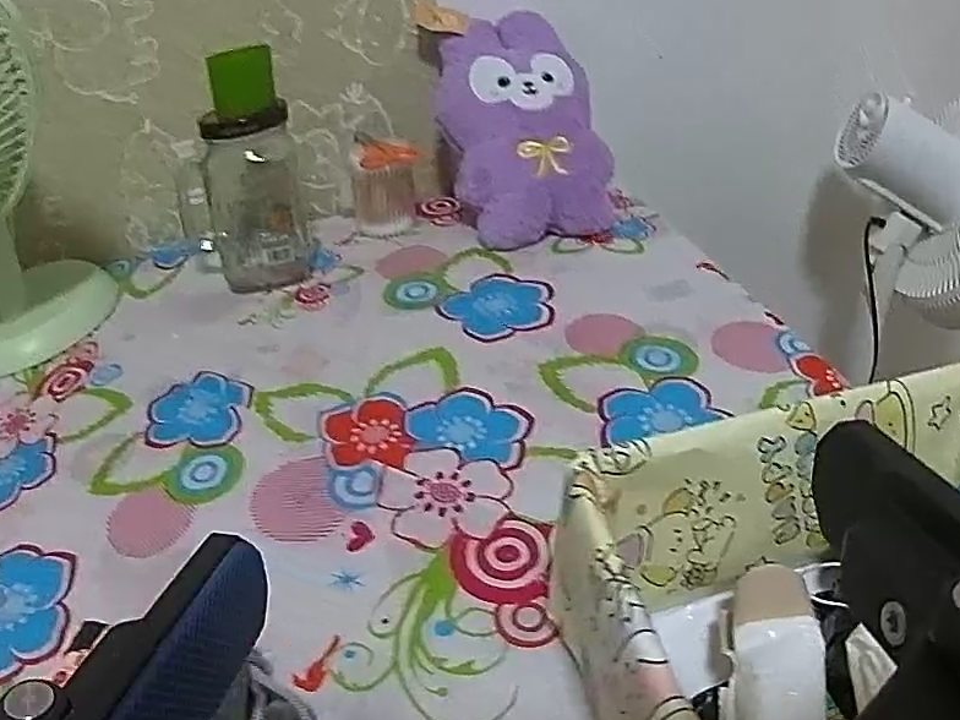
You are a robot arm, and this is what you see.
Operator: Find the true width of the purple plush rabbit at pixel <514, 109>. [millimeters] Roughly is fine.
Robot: Approx. 117 millimeters.
